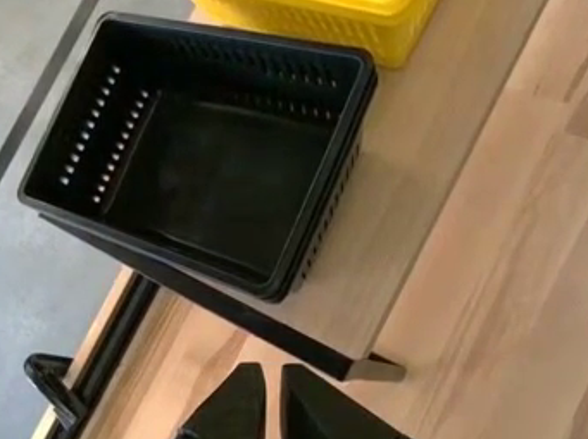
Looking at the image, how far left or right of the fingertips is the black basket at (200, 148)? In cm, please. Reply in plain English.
Taken left-right from the claw, the black basket at (200, 148) is located 2.9 cm to the left.

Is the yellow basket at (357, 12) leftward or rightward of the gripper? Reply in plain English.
In the photo, the yellow basket at (357, 12) is found to the right of the gripper.

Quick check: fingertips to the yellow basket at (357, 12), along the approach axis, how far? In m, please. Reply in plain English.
The yellow basket at (357, 12) lies ahead of the gripper tips, along the gripper axis, by 0.194 m.

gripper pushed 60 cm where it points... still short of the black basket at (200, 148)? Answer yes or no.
No.

